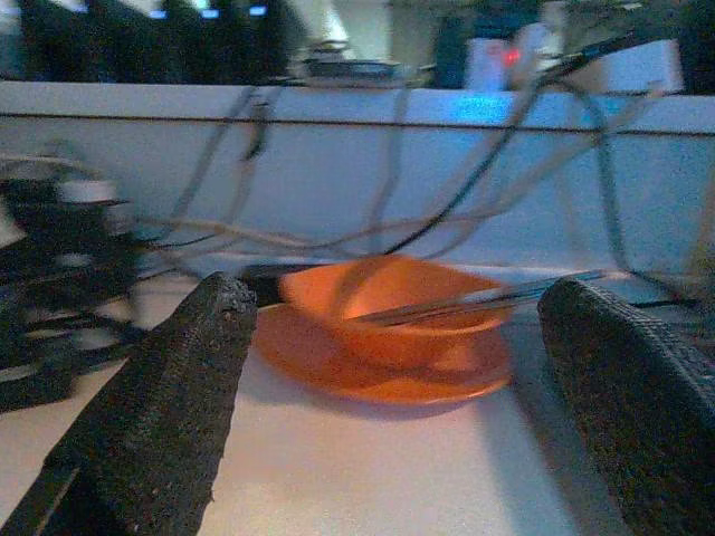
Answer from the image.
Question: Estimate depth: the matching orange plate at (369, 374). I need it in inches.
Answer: It's 14.0 inches away.

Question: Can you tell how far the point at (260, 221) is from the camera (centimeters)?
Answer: Close to 54.7 centimeters.

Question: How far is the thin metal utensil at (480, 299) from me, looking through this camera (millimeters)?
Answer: Roughly 379 millimeters.

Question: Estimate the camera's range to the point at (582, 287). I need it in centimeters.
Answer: The camera is 9.0 centimeters from the point at (582, 287).

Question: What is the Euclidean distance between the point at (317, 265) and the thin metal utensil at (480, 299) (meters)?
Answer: Just about 0.227 meters.

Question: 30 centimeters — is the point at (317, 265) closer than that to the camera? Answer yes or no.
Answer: no

